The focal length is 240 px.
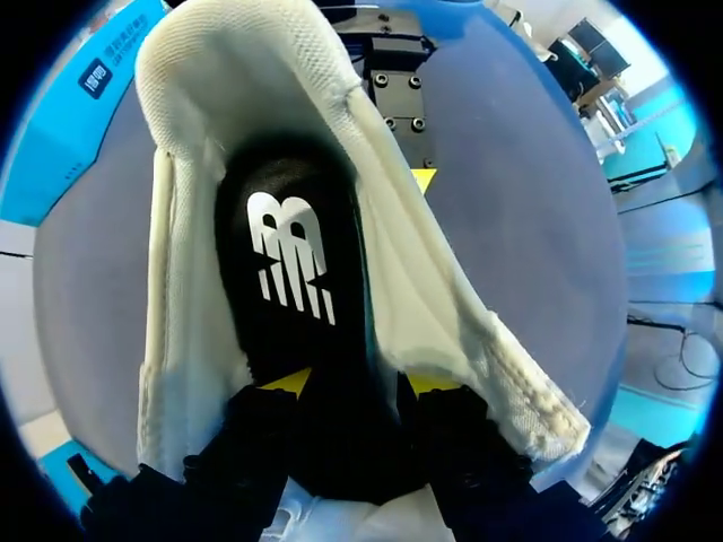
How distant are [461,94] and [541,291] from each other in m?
0.180

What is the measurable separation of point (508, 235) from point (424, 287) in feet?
0.384

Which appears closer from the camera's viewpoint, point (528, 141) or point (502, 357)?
point (502, 357)

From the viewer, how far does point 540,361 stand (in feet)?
0.475

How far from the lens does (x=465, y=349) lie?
7.7 cm

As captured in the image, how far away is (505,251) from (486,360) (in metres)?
0.105

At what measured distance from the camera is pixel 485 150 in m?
0.148

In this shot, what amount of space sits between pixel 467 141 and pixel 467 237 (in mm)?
78

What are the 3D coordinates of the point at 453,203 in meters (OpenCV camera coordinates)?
(0.062, -0.048, 0.143)

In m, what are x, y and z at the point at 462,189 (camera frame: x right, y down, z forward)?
(0.070, -0.059, 0.144)

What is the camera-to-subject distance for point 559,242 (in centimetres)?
15.1

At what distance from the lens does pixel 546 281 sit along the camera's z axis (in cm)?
14.7

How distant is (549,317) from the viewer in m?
0.147

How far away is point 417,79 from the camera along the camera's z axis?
0.071 metres

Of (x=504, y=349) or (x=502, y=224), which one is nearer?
(x=504, y=349)

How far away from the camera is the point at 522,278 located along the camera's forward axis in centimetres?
14.5

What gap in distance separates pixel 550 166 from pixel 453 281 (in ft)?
0.675

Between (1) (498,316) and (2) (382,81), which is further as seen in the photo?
(1) (498,316)

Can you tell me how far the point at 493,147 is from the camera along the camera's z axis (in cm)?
14.9

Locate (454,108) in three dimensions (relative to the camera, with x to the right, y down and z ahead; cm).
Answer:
(7.7, -13.7, 14.8)
